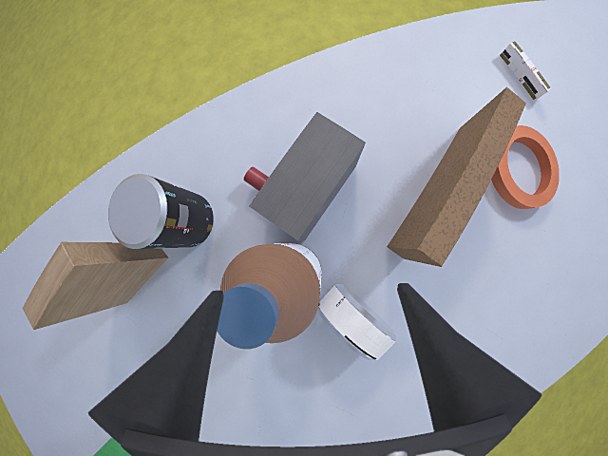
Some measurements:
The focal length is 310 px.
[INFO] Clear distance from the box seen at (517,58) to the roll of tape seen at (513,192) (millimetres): 64
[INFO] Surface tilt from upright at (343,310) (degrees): 52
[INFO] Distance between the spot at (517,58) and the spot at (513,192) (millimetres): 201
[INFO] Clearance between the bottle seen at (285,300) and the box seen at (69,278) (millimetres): 122
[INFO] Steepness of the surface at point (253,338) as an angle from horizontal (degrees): 0
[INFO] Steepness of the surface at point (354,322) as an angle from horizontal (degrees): 16
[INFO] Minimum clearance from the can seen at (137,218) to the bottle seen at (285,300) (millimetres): 73
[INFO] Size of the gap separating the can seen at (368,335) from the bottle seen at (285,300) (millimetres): 7
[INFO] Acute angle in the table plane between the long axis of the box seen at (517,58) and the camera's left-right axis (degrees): 56
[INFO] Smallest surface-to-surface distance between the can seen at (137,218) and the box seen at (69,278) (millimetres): 20
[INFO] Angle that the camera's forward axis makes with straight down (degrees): 5
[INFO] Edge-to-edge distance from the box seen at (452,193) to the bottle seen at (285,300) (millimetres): 78
